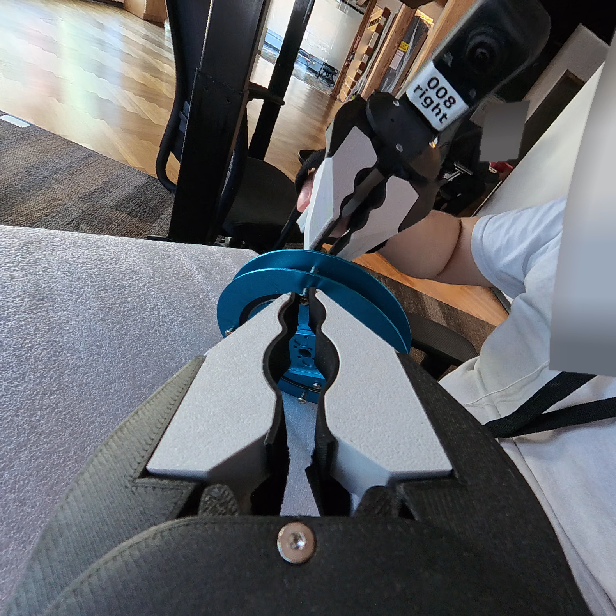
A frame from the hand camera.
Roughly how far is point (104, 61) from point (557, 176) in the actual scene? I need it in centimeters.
424.6cm
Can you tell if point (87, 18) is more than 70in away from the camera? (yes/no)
yes
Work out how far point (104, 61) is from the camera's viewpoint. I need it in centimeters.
305.7cm
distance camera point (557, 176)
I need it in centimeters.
280.9cm
